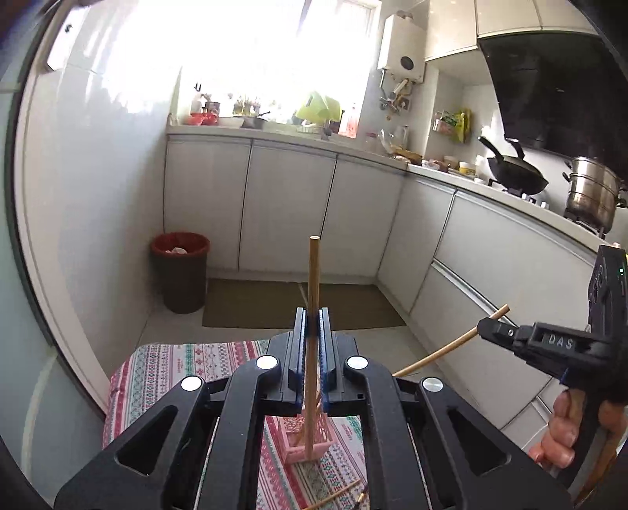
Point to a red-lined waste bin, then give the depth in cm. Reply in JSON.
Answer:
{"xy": [181, 271], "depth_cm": 87.4}

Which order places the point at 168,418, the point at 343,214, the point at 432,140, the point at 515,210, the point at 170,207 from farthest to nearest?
the point at 432,140 > the point at 343,214 > the point at 170,207 > the point at 515,210 > the point at 168,418

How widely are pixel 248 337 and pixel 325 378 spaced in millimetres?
953

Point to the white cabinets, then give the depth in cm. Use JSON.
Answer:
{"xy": [291, 208], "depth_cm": 116.5}

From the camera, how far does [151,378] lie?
393mm

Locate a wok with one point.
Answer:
(514,173)

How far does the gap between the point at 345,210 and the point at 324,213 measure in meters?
0.116

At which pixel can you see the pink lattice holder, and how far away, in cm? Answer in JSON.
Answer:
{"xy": [322, 450], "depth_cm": 29.8}

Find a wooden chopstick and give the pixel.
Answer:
(313, 275)

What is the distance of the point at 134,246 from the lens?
2.342ft

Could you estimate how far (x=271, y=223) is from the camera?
46.36 inches

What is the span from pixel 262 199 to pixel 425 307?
925 millimetres

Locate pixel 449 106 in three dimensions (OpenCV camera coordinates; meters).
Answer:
(0.976, -1.080, 1.288)

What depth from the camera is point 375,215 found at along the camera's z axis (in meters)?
1.290

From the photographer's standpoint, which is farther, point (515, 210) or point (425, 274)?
point (425, 274)

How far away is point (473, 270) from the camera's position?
0.779m

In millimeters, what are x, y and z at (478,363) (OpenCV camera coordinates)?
(615, 400, 686)

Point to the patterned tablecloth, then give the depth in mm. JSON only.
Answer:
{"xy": [157, 365], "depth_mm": 429}

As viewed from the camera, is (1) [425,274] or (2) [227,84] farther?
(2) [227,84]

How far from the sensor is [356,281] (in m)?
1.475

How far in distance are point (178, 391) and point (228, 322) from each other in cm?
102.3

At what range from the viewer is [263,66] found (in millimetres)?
1289

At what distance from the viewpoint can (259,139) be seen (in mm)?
983
